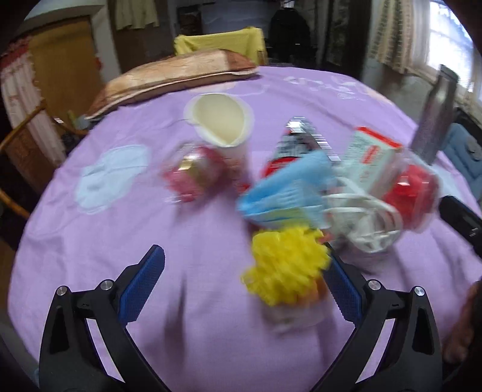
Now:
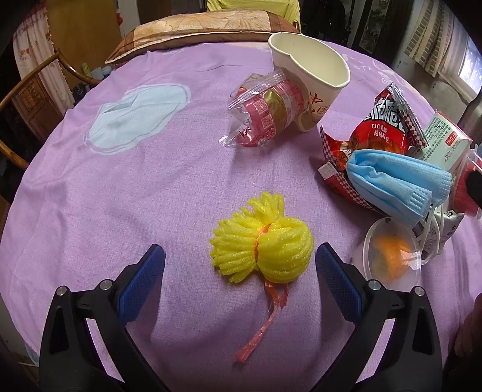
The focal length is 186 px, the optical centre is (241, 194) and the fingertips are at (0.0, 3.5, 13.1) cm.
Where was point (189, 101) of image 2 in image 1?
[147, 164]
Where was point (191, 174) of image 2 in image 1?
[146, 229]
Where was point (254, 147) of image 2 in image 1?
[191, 202]
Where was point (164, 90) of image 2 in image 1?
[129, 153]
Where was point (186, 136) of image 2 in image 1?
[143, 198]
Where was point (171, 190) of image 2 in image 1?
[134, 241]
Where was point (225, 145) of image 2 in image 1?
[170, 203]
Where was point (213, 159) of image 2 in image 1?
[161, 216]
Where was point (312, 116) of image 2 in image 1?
[231, 169]
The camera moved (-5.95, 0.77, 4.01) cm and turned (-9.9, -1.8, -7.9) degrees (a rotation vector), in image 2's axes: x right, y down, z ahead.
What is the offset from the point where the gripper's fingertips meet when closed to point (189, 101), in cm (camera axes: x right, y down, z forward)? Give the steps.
Same point in image 1: (147, 164)
Lens distortion: too large to triangulate
Estimated depth: about 20.5 cm
Right of the camera: about -6.4 cm
Down from the camera: about -11.6 cm
From the fingertips = (right, down, depth) - fingertips = (-6.4, -11.6, 20.5) - (0.0, 3.5, 13.1) = (-6.4, -15.1, 7.4) cm
Between the fingers? no
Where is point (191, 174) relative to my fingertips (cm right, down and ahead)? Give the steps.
Same point in image 1: (146, 229)
Lens distortion: too large to triangulate
Estimated depth: about 14.6 cm
Right of the camera: about -4.1 cm
Down from the camera: about -1.6 cm
From the fingertips = (right, down, depth) - fingertips = (-4.1, -1.6, 14.6) - (0.0, 3.5, 13.1) = (-4.1, -5.1, 1.5) cm
Between the fingers? no
